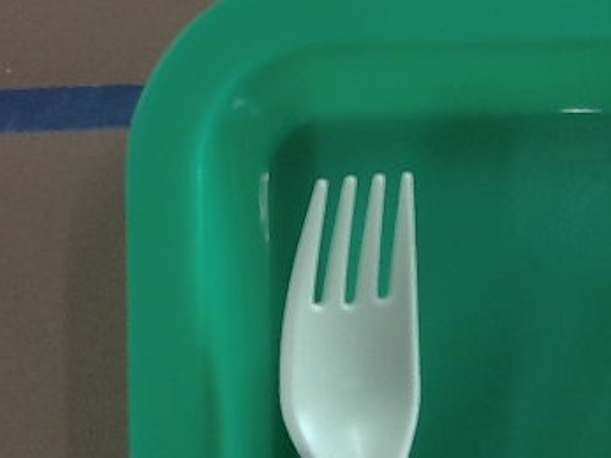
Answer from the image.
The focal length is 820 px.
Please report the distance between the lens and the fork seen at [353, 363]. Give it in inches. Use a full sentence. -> From the lens, the fork seen at [353, 363] is about 5.8 inches away.
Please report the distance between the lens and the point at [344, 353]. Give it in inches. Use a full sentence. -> From the lens, the point at [344, 353] is about 5.8 inches away.
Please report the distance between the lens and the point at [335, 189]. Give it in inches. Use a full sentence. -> From the lens, the point at [335, 189] is about 6.9 inches away.
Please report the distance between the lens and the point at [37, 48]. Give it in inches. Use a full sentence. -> From the lens, the point at [37, 48] is about 7.1 inches away.
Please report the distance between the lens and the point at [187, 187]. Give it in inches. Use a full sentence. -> From the lens, the point at [187, 187] is about 5.8 inches away.
